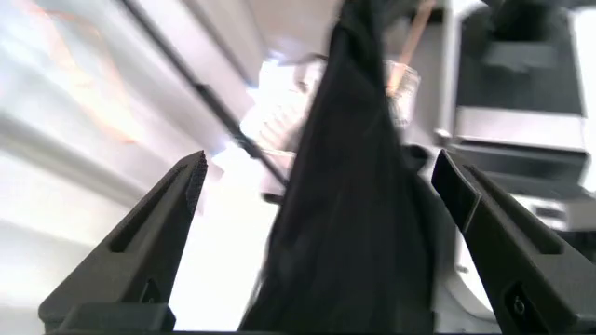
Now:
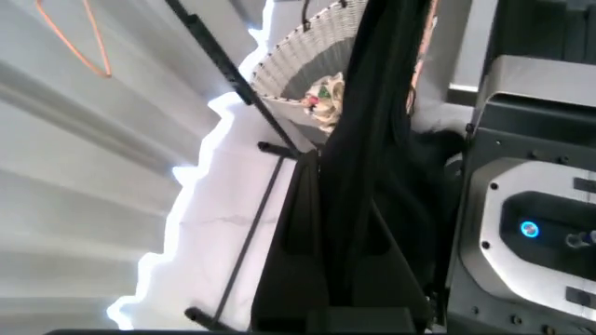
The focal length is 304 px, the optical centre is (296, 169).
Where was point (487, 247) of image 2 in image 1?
[467, 271]
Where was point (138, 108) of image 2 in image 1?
[150, 165]
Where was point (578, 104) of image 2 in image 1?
[528, 145]
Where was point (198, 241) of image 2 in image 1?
[205, 294]
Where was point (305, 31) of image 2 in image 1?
[302, 91]
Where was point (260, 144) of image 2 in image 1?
[265, 195]
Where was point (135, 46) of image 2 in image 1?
[150, 110]
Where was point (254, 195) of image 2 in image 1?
[260, 245]
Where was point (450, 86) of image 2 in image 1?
[439, 132]
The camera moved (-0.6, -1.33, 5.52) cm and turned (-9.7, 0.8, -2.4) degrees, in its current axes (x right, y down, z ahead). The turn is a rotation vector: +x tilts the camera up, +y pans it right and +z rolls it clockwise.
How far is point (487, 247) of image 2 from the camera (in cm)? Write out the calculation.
In image 1: (467, 271)
Lens distortion: small
Without the rotation = (467, 271) rotated by (9.7, -0.8, 2.4) degrees = (451, 222)
Shift in x = 451 − 487 = -36 px
Pixels from centre = 451 − 296 = 155 px
Depth = (focal length × move right − pixels from centre × move ahead) / shift = (304 × (-0.6) − 155 × 5.52) / (-36) = (-182.4 − 855.6) / (-36) = -1038 / (-36) = 28.8 cm
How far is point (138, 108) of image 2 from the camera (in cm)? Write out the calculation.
In image 1: (150, 165)
Lens distortion: small
Without the rotation = (150, 165) rotated by (9.7, -0.8, 2.4) degrees = (143, 106)
Shift in x = 143 − 138 = 5 px, too small to triangulate
Estimated depth ≈ 108.7 cm
